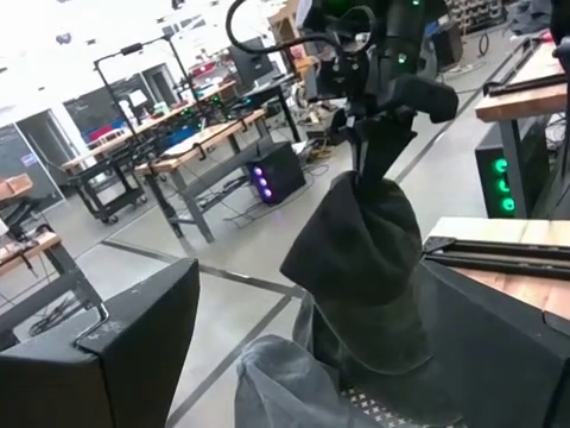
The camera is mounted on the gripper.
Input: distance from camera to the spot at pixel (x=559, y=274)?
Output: Approx. 68.7 centimetres
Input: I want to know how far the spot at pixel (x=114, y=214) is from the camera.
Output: Approx. 556.0 centimetres
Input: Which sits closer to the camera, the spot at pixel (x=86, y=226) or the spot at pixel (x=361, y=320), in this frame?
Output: The spot at pixel (x=361, y=320)
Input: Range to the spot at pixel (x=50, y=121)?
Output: Approx. 526.3 centimetres
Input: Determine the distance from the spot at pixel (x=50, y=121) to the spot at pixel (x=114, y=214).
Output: Approx. 154.0 centimetres
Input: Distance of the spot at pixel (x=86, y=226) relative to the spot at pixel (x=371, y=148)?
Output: Approx. 592.7 centimetres
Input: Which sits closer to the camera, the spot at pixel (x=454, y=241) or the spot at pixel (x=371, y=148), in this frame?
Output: The spot at pixel (x=371, y=148)
